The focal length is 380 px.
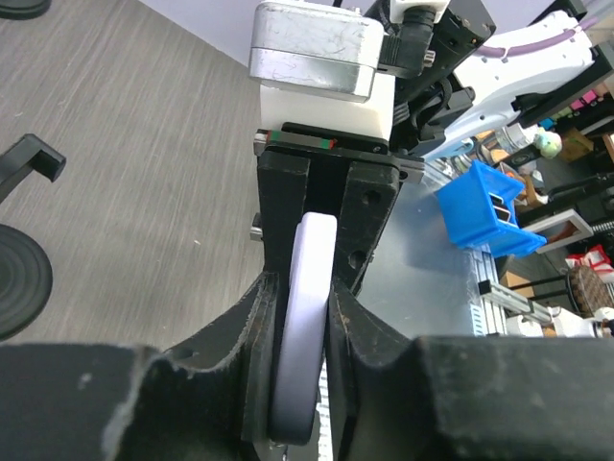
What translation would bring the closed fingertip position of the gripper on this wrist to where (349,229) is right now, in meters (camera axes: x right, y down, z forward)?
(0.022, -0.020, 0.022)

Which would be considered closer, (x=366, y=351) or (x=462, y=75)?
(x=366, y=351)

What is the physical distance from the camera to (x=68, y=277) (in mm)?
370

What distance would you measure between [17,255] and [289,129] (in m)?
0.314

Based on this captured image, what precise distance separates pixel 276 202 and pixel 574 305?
1.833m

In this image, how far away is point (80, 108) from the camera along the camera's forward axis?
445 mm

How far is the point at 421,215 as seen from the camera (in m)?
0.785

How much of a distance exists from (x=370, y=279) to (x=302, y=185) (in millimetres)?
479

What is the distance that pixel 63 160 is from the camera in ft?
0.687

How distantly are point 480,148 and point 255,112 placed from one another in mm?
565

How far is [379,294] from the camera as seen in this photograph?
0.618 m

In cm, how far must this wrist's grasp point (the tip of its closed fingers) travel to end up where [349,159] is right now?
5.6

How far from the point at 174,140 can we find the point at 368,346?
49.3cm

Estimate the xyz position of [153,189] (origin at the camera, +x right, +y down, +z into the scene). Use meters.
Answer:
(-0.189, -0.052, 0.459)

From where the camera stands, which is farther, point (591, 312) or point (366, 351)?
point (591, 312)

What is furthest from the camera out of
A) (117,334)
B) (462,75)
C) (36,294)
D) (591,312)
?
(591,312)

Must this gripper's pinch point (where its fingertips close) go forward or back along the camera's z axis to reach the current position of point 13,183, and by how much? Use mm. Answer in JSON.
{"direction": "forward", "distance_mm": 52}

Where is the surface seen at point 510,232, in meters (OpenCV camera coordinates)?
(0.415, 0.001, 0.765)

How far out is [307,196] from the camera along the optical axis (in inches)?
7.24

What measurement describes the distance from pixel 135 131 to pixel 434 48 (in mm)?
405

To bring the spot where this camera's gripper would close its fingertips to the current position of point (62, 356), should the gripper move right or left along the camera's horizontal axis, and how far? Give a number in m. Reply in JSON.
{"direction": "left", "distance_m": 0.018}

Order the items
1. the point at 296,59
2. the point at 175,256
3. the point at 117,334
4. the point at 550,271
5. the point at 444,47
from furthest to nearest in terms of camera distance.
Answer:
the point at 550,271, the point at 175,256, the point at 117,334, the point at 444,47, the point at 296,59

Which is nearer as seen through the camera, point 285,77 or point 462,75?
point 285,77

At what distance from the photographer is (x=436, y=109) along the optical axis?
0.276 m

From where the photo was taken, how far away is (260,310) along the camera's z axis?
99 millimetres

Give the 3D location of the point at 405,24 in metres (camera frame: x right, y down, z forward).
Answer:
(0.032, -0.069, 0.124)

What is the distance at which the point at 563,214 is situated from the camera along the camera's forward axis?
285.0cm
